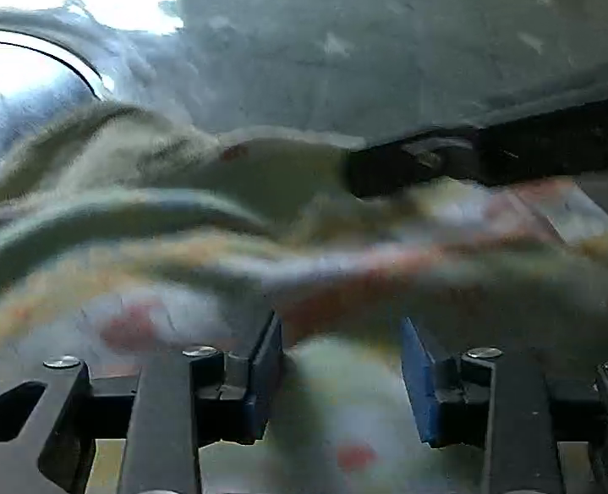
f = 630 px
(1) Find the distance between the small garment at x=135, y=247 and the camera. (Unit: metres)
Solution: 0.193 m
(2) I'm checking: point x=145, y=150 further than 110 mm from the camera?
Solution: yes
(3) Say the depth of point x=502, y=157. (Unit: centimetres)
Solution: 14.8 cm
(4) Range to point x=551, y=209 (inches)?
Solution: 9.7 in
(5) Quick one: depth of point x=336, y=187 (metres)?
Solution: 0.226 m
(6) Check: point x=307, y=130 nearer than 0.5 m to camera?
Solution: yes
